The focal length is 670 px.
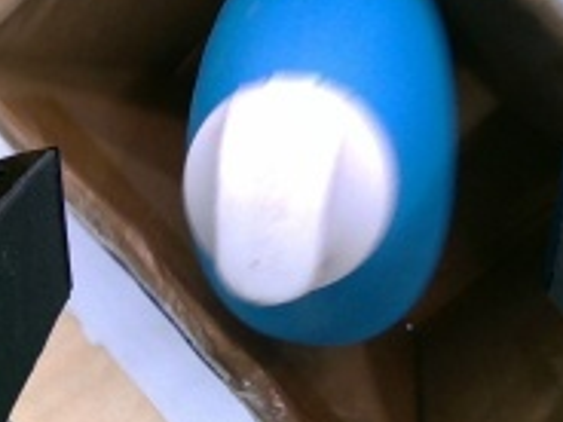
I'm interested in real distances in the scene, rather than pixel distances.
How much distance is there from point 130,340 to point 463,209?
0.174 metres

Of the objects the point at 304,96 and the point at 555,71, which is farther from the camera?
the point at 555,71

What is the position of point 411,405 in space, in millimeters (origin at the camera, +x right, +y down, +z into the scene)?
(42, 63, 222)

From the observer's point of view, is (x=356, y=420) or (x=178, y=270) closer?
(x=178, y=270)

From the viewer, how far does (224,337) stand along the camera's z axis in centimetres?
14.1

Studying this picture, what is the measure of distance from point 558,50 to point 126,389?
280 millimetres

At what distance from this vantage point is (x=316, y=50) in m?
0.113

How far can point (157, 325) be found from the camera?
33.2cm

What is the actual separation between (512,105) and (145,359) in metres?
0.210

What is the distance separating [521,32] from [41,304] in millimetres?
111

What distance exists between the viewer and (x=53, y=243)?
0.332 feet

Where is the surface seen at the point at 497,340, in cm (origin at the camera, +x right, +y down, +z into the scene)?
(7.1, 4.3, 22.6)

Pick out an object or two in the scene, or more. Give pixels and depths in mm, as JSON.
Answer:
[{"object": "bottle", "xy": [365, 59], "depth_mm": 114}]

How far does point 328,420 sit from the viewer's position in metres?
0.158

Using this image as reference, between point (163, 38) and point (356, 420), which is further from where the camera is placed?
point (163, 38)

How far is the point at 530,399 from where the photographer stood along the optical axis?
174 millimetres

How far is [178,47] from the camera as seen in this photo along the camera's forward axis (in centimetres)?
26.7

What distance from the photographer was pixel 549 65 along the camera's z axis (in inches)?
5.83
